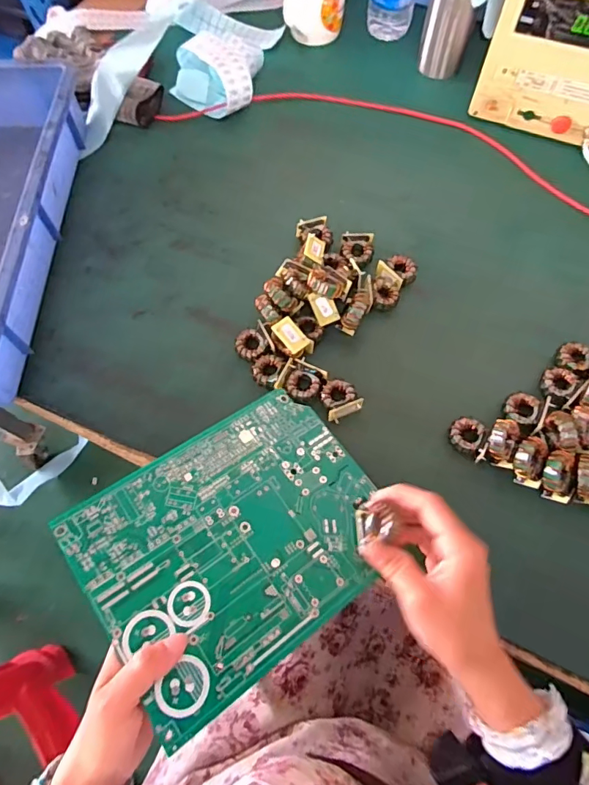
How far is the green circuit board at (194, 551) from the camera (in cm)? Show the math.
Edges: (108, 636), (372, 481)
Actual size ≈ 23.8 cm
Apparent size = √((372 - 108)² + (636 - 481)²) = 306 px
Focal length ≈ 470 px
Distance = focal length · actual size / apparent size = 470 · 23.8 / 306 = 36.6 cm
